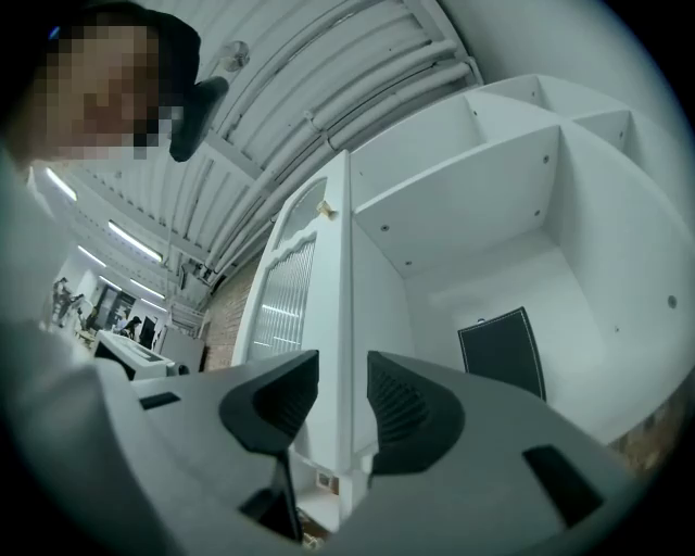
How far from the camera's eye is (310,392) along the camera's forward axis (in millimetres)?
84

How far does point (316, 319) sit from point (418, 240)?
0.24 m

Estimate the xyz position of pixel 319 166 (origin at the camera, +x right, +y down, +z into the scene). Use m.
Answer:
(-0.188, -0.747, 1.013)

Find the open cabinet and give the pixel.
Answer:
(510, 185)

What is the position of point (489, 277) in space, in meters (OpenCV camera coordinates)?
(0.298, 0.007, 0.281)

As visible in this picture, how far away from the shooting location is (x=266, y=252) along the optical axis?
41.7cm

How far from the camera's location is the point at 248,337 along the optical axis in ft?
0.91

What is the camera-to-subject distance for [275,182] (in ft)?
4.59

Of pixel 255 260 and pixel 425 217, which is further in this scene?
pixel 255 260

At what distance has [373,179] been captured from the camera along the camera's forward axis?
1.591 feet

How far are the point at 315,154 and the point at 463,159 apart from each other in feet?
3.44

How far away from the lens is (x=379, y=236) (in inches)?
11.71

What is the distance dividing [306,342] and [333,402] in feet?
0.23

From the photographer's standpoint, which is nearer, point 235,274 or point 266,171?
point 266,171

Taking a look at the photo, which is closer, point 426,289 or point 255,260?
point 426,289

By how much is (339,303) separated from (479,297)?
0.30 metres

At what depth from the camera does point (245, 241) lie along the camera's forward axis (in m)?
1.61

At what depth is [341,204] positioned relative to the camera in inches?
10.39
